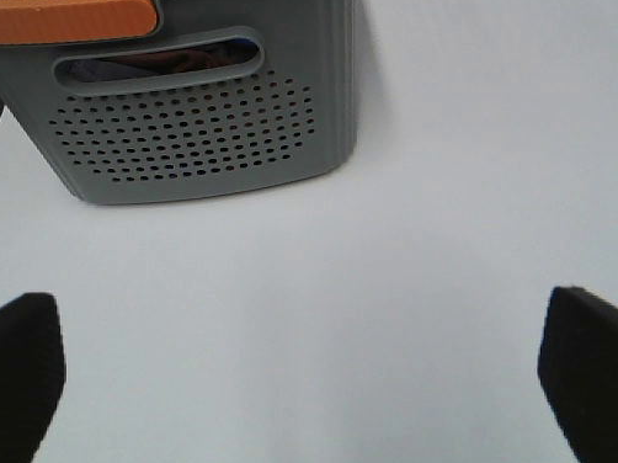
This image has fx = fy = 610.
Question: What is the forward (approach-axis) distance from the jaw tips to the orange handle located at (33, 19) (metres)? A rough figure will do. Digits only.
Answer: 0.22

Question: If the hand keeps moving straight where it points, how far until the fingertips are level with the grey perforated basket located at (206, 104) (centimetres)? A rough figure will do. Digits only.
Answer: 27

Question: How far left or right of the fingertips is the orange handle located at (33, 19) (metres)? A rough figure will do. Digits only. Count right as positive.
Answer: -0.13

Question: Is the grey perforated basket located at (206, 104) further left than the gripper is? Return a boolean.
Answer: true

